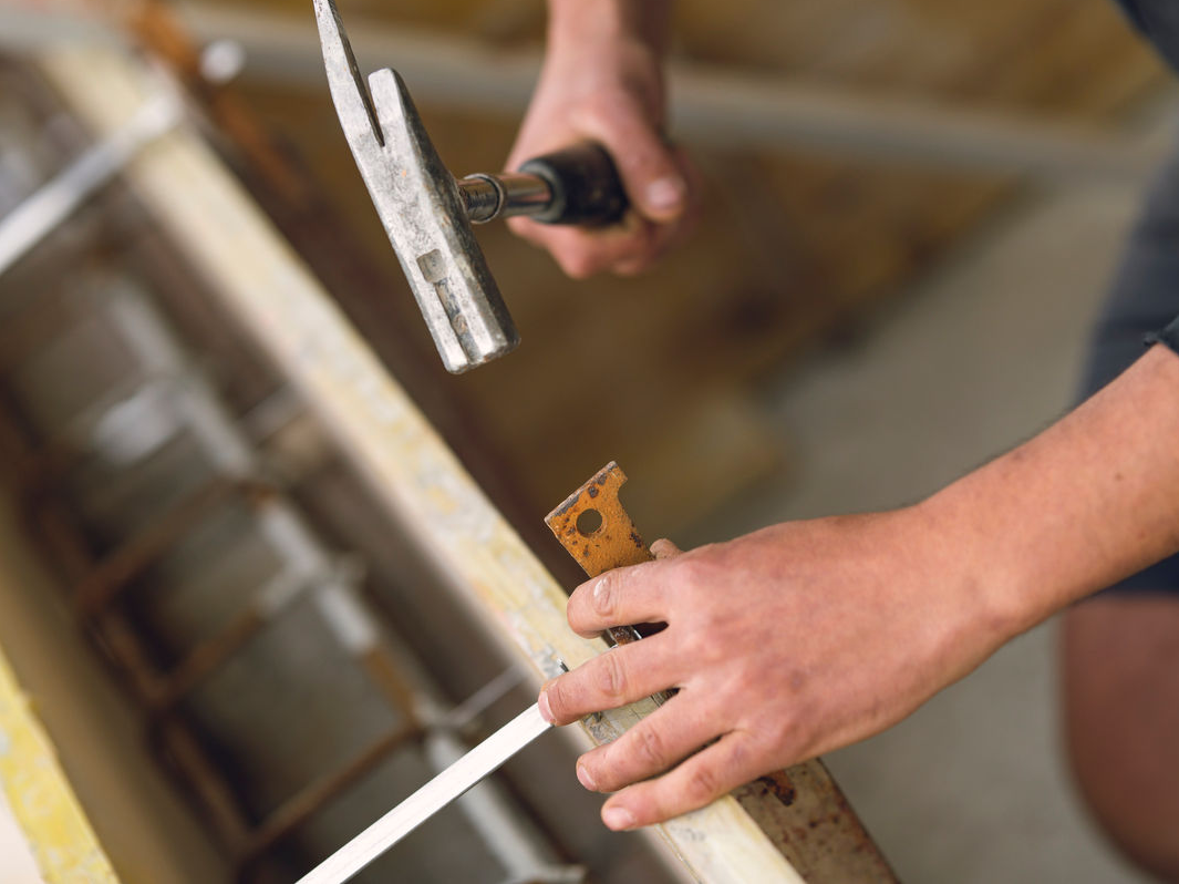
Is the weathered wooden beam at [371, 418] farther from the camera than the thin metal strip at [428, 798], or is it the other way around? The weathered wooden beam.
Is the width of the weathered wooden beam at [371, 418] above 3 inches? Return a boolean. False
